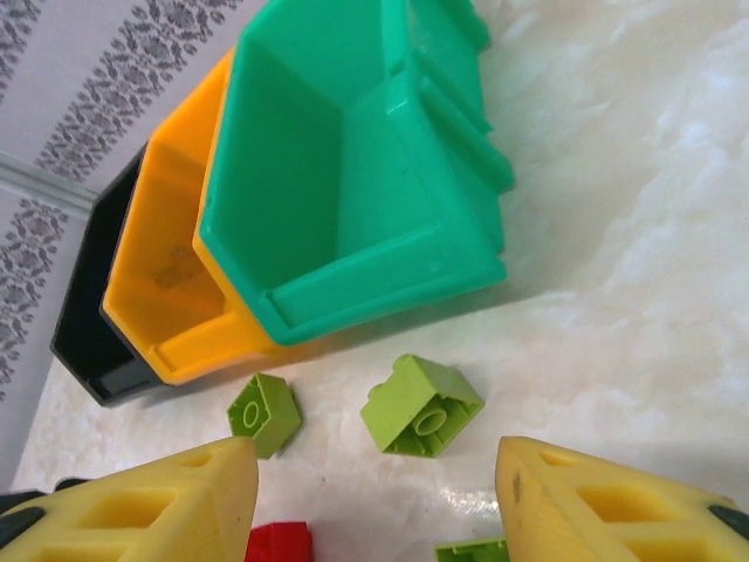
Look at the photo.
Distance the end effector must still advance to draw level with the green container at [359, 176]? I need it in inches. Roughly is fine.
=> 8 in along the approach axis.
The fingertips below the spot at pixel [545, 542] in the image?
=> No.
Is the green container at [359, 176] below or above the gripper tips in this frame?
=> The green container at [359, 176] appears above the gripper tips in the frame.
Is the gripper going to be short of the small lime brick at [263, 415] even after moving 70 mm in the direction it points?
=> yes
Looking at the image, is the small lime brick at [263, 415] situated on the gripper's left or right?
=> Left, that's it.
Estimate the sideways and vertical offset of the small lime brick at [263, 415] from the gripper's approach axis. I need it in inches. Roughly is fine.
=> Go 2 in to the left and 4 in down.
